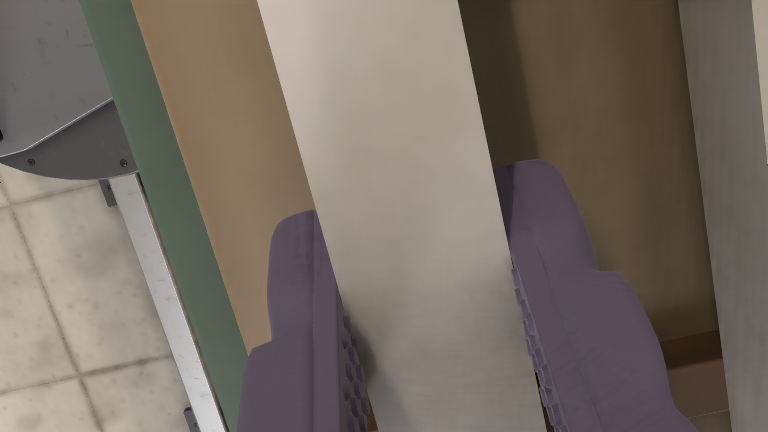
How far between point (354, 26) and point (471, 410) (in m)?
0.059

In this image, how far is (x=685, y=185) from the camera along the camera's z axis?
0.138 m

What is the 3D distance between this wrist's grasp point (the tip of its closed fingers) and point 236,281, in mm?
38

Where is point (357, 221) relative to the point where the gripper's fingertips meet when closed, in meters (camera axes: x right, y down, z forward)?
(0.002, -0.003, -0.022)

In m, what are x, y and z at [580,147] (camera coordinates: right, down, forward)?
(0.039, -0.014, 0.136)

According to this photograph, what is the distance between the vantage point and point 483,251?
0.319 ft

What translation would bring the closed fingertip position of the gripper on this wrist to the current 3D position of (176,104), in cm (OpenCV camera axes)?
(-3.5, -2.6, 1.6)

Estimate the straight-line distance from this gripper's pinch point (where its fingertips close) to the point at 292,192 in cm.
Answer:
2.6

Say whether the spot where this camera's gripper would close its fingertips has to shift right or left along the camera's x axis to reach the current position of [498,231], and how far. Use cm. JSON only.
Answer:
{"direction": "right", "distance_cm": 2.2}

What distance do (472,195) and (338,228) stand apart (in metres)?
0.019

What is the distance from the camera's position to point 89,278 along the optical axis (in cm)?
108.4

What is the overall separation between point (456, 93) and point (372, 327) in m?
0.036

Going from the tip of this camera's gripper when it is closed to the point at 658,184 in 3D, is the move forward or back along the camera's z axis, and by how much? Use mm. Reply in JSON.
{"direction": "forward", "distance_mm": 19}

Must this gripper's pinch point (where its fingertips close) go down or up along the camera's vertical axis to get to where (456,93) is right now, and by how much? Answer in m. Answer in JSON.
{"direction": "up", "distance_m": 0.020}

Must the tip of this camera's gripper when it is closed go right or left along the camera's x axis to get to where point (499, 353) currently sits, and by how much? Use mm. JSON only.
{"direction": "right", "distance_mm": 23}

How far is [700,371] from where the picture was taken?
136 millimetres

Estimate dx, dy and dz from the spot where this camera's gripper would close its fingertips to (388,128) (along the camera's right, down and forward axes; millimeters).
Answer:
(6, -15, -26)

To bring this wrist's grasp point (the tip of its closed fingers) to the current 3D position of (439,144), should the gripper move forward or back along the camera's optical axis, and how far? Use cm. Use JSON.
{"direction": "back", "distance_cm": 2.6}

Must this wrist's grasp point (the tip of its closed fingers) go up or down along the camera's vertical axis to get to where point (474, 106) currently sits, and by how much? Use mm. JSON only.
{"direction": "up", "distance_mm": 18}

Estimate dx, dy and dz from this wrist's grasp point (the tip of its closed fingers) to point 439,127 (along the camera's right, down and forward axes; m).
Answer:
(0.013, -0.016, -0.026)
